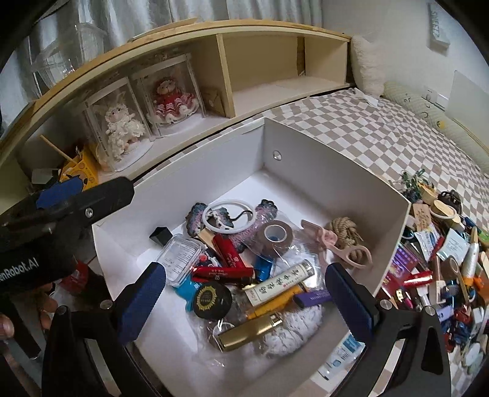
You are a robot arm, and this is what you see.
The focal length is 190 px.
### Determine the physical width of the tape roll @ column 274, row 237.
I'd estimate 4.6 cm.

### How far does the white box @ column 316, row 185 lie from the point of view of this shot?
The white box @ column 316, row 185 sits about 29.1 cm away.

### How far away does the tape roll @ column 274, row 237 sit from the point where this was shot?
It's roughly 23.8 cm from the lens.

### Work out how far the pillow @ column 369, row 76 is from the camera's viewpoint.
That's 57.8 cm.

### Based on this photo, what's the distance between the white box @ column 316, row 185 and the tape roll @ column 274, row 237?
About 12.1 cm.

